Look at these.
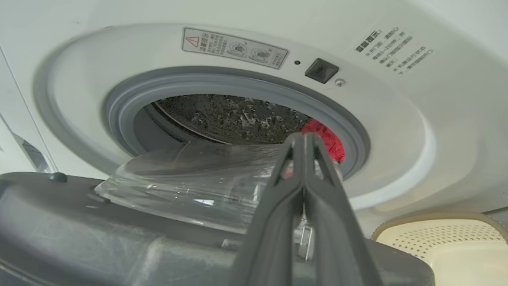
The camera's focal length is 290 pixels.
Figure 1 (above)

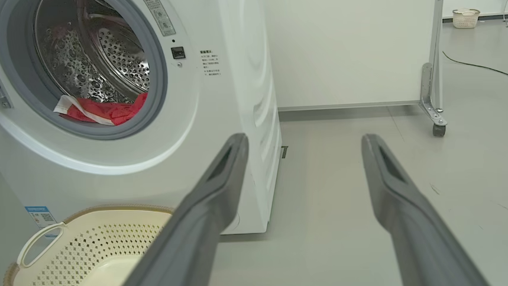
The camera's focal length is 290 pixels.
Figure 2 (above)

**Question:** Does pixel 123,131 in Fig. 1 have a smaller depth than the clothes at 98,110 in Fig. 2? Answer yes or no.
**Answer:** yes

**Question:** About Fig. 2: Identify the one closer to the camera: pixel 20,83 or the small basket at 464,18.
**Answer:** pixel 20,83

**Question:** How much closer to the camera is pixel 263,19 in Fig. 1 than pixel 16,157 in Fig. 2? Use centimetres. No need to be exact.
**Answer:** 51

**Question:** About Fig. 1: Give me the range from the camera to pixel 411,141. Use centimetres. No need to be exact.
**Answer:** 28

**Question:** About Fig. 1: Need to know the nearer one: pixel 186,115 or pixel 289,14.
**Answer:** pixel 289,14

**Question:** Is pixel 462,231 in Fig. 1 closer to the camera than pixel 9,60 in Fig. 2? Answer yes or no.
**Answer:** yes

